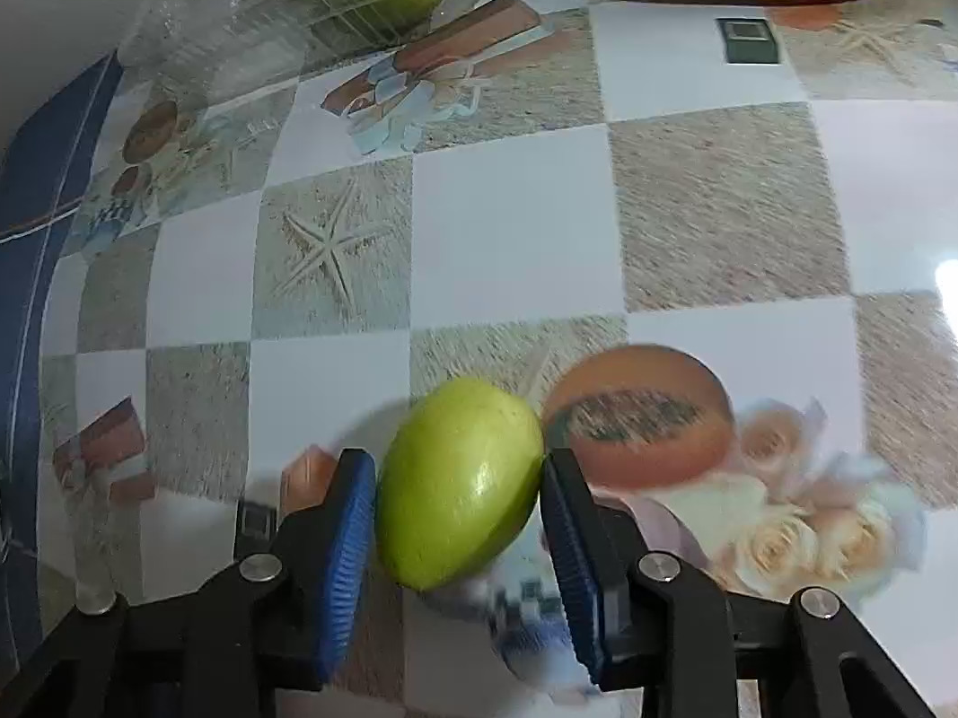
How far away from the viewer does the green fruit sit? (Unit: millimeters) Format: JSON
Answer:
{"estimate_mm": 115}
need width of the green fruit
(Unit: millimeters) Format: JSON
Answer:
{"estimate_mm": 35}
